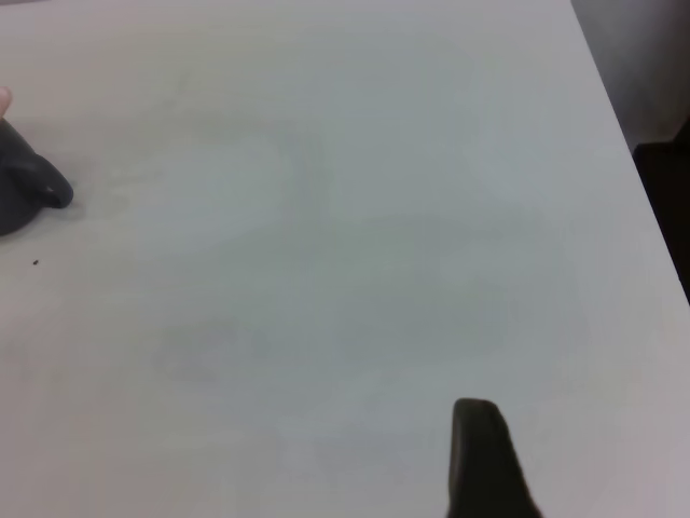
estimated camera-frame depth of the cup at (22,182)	55.2 cm
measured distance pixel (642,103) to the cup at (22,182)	112.7 cm
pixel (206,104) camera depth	64.4 cm
